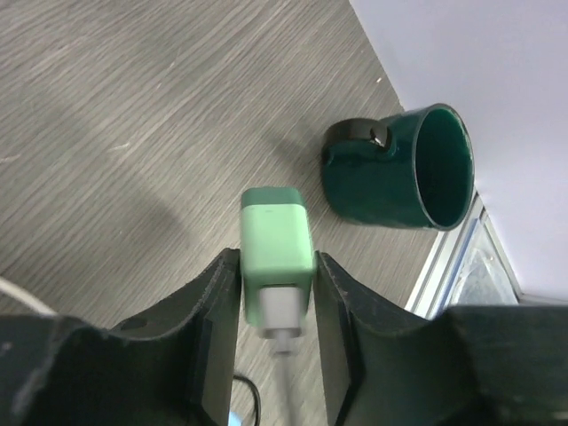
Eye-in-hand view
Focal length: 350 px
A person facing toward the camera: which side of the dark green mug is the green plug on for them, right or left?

Right.

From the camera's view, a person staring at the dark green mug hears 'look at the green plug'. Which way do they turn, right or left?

Left.

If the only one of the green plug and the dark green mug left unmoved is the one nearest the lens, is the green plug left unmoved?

Yes.

